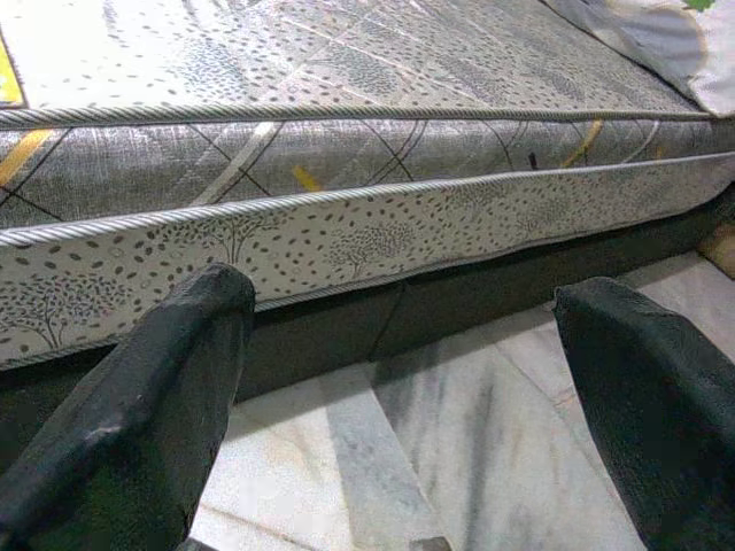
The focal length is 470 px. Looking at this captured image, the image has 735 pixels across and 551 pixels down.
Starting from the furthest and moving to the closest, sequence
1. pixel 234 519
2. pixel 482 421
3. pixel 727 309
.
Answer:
pixel 727 309, pixel 482 421, pixel 234 519

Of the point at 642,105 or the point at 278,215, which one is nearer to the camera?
the point at 278,215

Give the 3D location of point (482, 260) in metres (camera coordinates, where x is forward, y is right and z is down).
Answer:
(0.690, 0.172, -0.015)

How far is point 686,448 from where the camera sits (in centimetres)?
6.3

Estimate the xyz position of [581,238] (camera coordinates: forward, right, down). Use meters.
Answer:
(0.828, 0.383, -0.057)

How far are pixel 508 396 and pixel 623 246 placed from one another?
40.5 cm

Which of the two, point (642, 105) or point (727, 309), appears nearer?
point (642, 105)

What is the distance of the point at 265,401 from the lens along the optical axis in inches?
26.26

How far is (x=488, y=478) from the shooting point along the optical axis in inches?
27.45

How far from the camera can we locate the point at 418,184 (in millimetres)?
466

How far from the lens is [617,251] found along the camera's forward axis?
0.950 m

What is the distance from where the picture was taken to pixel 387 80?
1.578ft

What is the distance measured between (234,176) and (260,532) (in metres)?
0.433

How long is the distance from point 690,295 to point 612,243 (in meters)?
0.435

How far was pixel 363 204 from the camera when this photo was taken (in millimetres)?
447

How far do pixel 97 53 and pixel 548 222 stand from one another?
0.586 meters

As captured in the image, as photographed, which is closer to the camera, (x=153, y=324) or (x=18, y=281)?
(x=153, y=324)

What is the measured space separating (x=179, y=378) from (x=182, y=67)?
0.394 m

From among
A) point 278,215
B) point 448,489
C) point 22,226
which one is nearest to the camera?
point 22,226

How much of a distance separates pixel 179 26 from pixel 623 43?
2.688 ft

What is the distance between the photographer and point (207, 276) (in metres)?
0.088

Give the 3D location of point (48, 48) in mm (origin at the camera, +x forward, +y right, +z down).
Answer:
(353, -240, -167)

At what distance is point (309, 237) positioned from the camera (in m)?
0.443
